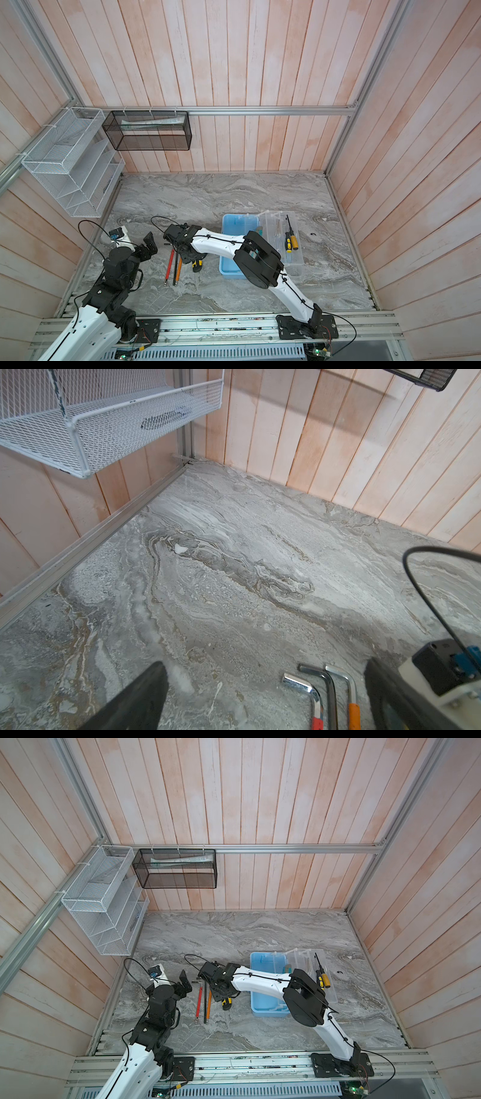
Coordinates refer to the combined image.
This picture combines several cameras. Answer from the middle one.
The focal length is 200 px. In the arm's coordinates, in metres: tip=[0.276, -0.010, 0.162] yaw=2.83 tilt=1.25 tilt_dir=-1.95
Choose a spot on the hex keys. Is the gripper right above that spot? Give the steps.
Hex keys: at (332, 694)
Where the gripper would land: (230, 724)
Offset right in the image ≈ 0.115 m
Offset up in the image ≈ 0.028 m
Image right, in the arm's axes = (cos(yaw), sin(yaw)) = (cos(2.83), sin(2.83)) = (-0.952, 0.307)
Image up, in the arm's axes = (-sin(yaw), cos(yaw)) = (-0.307, -0.952)
Move = offset right * image right + offset up * image up = 0.115 * (-0.952, 0.307) + 0.028 * (-0.307, -0.952) = (-0.118, 0.009) m
New position = tip + move = (0.276, -0.010) + (-0.118, 0.009) = (0.158, -0.001) m
Distance to move = sqrt((-0.118)^2 + 0.009^2) = 0.118 m
Lined up (within 0.02 m)? 0.118 >= 0.02, so no
